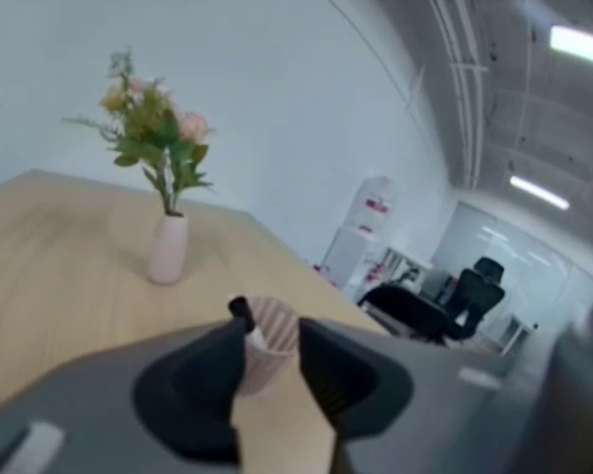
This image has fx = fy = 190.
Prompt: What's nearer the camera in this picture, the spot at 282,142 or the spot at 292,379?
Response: the spot at 292,379

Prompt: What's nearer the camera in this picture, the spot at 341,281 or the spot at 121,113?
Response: the spot at 121,113

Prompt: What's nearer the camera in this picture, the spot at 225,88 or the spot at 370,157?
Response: the spot at 225,88

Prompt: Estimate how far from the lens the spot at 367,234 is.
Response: 155.0 cm

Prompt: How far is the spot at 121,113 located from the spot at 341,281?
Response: 165.7 cm

